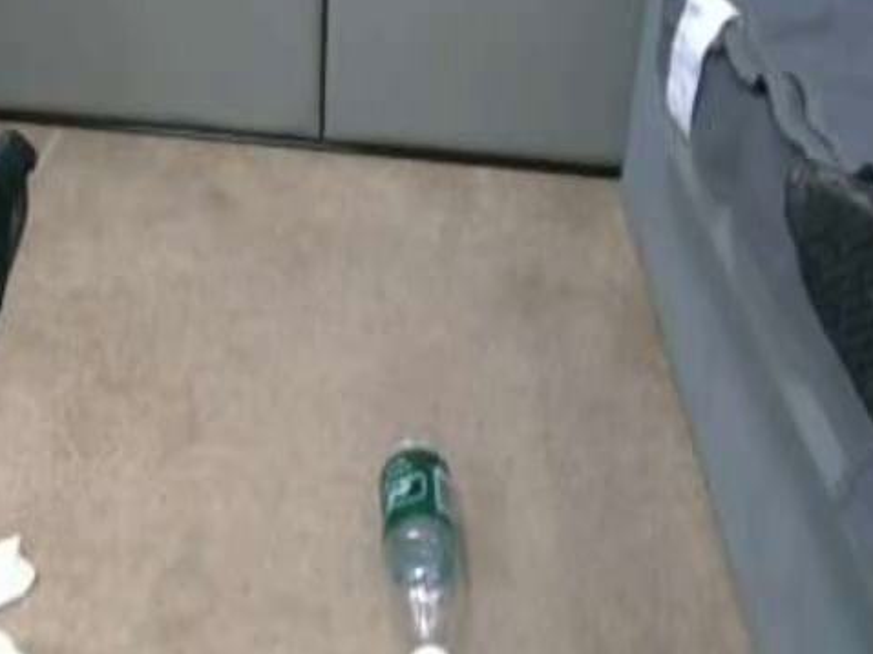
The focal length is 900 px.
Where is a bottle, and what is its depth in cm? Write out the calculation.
Pixel: (422, 569)
Endpoints: (391, 581), (464, 573)
Size in pixels = sqrt((464 - 391)**2 + (581 - 573)**2) = 73 px
Physical size ~ 5.5 cm
Distance = focal length * physical size / size in pixels = 900 * 5.5 / 73 = 67.8 cm
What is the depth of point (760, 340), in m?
0.577
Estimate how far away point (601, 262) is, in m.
1.025
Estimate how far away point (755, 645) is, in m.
0.642
